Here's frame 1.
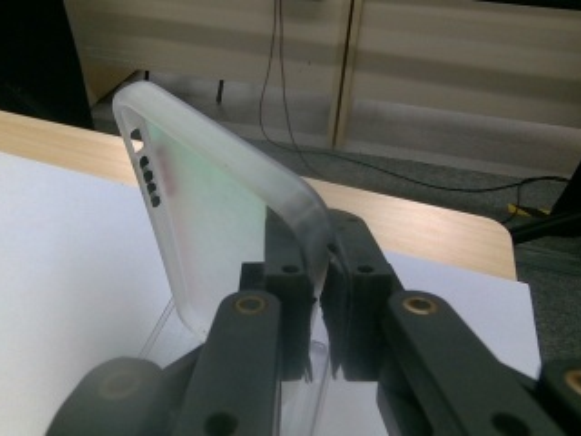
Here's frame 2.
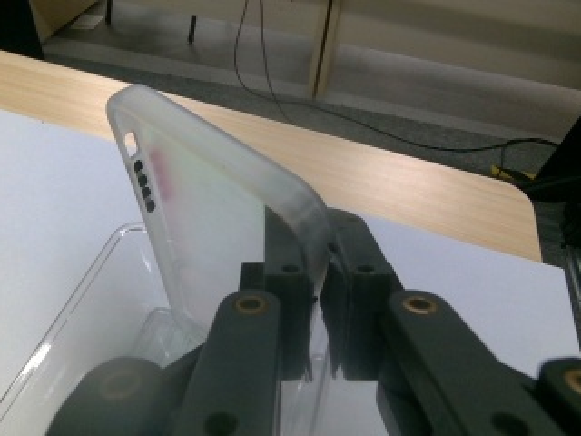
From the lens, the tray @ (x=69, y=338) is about 0.21 m away.
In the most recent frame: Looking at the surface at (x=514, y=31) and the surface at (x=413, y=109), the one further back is the surface at (x=413, y=109).
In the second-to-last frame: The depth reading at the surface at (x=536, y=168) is 1.64 m.
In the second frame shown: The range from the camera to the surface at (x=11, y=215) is 0.25 m.
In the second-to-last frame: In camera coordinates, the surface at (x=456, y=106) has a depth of 1.40 m.
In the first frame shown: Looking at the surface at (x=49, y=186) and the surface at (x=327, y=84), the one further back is the surface at (x=327, y=84).
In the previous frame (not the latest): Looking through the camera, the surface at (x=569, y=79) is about 1.25 m away.
